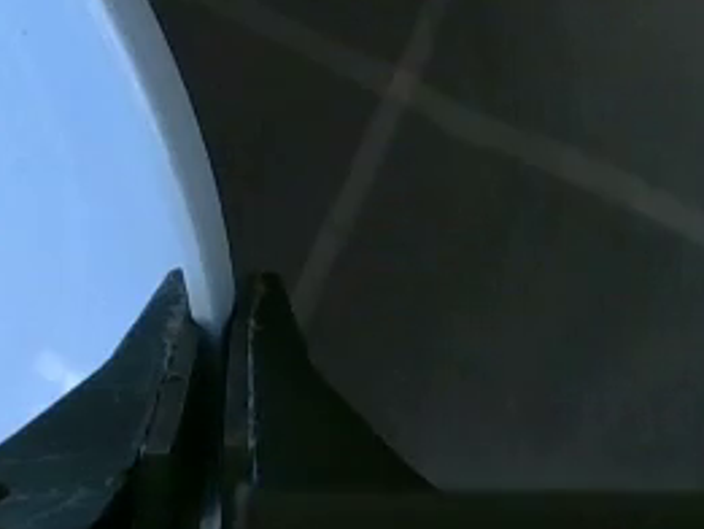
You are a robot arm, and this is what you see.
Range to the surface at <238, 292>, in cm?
13.0

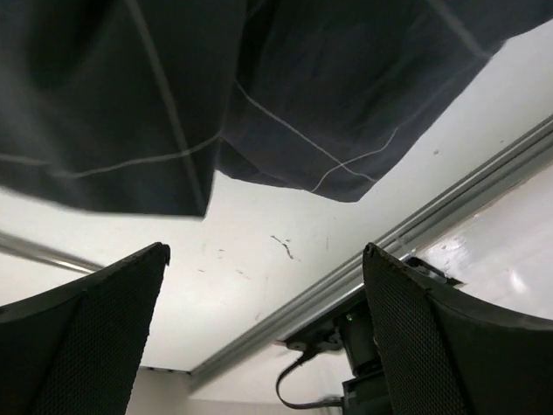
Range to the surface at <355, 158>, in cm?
20.4

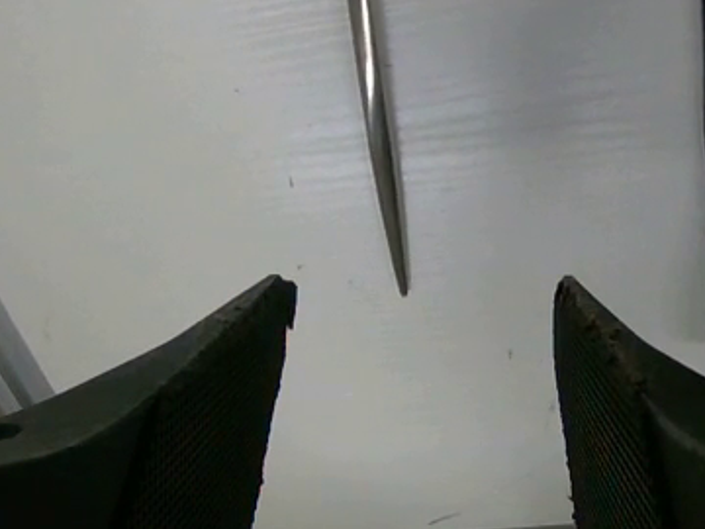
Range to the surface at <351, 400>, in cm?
34.3

